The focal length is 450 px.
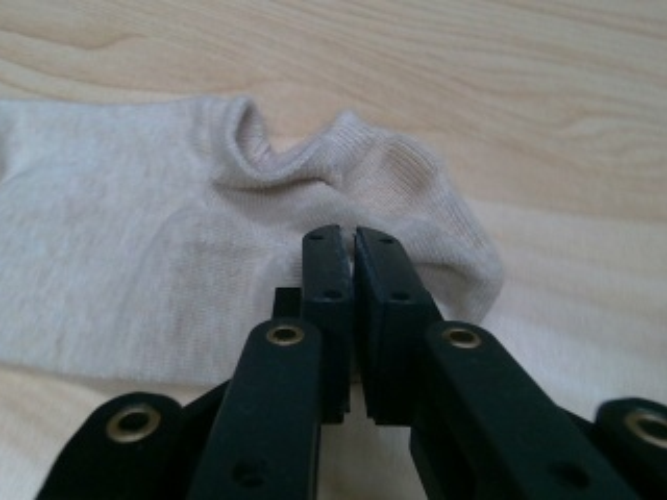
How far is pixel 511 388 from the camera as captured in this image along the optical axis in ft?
0.20

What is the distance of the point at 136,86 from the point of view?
0.14m

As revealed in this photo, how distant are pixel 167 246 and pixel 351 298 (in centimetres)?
4.5

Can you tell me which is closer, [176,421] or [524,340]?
[176,421]

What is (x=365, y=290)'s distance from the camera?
0.276 feet

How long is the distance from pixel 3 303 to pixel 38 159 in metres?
0.04

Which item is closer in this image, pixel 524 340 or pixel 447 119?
pixel 524 340

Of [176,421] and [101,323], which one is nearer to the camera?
[176,421]

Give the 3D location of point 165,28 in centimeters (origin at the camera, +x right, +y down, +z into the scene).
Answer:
(-5.8, -7.7, 15.4)

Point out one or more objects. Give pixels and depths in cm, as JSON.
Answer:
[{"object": "cuff", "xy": [359, 165], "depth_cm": 12.0}]

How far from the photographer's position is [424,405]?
0.07m

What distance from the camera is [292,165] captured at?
0.11m

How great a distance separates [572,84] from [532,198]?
0.05 meters

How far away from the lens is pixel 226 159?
11.2 cm

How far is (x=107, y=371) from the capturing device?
3.41 inches

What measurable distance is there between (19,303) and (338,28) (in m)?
0.13

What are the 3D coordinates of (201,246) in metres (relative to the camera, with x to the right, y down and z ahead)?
(-0.029, -0.001, 0.098)

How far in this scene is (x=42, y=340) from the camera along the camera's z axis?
0.09m
